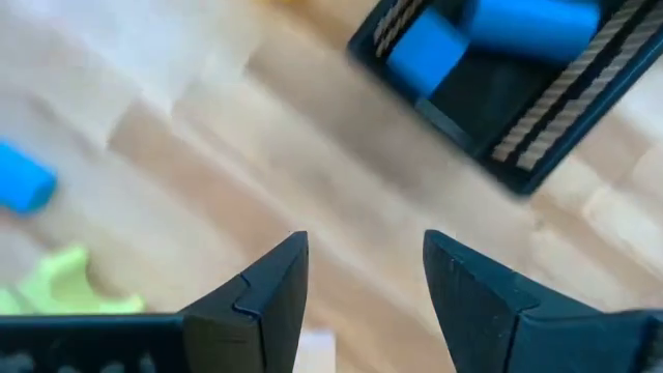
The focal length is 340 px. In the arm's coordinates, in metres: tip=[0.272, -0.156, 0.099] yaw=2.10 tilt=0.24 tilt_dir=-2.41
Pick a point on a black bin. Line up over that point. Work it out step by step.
Black bin: pixel (497, 114)
Where the gripper would land: (360, 194)
Offset right in the picture ≈ 0.085 m
Offset up in the picture ≈ 0.052 m
Picture right, in the arm's axes = (cos(yaw), sin(yaw)) = (cos(2.10), sin(2.10)) = (-0.505, 0.863)
Picture up, in the arm's axes = (-sin(yaw), cos(yaw)) = (-0.863, -0.505)
Move = offset right * picture right + offset up * picture up = 0.085 * (-0.505, 0.863) + 0.052 * (-0.863, -0.505) = (-0.088, 0.047) m
New position = tip + move = (0.272, -0.156) + (-0.088, 0.047) = (0.184, -0.109) m
Distance to move = sqrt((-0.088)^2 + 0.047^2) = 0.100 m
Lined up already (within 0.02 m)? 0.100 >= 0.02, so no
